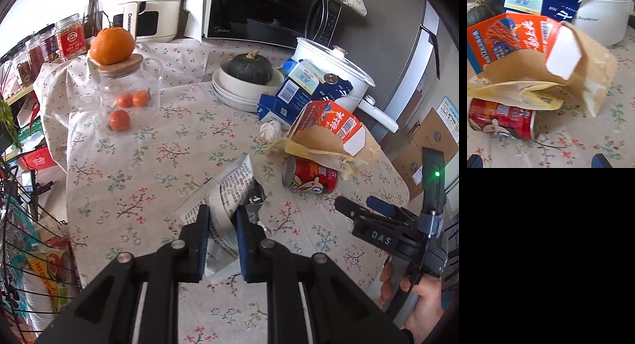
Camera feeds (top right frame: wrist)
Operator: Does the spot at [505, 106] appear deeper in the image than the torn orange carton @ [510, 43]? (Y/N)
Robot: N
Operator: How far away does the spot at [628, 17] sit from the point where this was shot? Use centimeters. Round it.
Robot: Roughly 30 cm.
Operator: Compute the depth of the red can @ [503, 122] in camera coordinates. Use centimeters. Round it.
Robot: I'd say 16 cm.
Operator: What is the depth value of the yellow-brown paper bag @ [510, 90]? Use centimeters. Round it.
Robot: Approximately 16 cm.
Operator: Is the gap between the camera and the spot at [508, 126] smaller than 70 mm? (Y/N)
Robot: N
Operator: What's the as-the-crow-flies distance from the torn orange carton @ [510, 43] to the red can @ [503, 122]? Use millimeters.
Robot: Best guess: 104 mm.
